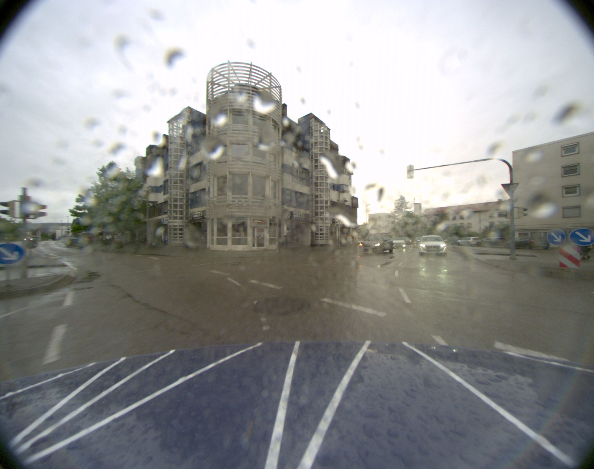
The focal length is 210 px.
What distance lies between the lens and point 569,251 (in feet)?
24.0

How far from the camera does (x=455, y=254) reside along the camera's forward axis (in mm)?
14206

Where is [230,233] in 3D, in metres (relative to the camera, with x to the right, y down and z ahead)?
(-6.28, -0.30, 19.34)

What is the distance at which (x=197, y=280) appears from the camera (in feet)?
25.4

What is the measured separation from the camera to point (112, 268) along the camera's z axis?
1074cm

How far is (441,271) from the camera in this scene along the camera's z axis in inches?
331

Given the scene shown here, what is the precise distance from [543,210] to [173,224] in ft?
165

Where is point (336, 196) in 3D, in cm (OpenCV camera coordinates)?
(621, -646, 3377)

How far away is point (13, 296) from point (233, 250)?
14.1 metres

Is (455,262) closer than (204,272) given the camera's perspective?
No

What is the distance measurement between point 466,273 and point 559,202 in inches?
1412

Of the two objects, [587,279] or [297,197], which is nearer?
[587,279]

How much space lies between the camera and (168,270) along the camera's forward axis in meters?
10.00

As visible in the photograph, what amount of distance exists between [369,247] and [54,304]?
659 inches

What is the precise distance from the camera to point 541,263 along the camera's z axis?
30.3ft

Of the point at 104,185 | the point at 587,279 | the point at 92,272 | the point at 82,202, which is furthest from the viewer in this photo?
the point at 104,185

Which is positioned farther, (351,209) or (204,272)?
(351,209)

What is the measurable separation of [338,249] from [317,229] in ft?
28.2

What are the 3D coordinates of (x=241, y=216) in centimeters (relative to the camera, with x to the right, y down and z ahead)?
(-533, -187, 1950)

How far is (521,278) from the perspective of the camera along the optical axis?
23.2 feet

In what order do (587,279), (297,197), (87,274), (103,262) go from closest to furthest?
(587,279) < (87,274) < (103,262) < (297,197)

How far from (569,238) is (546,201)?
110 feet

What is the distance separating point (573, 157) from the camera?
89.5 ft
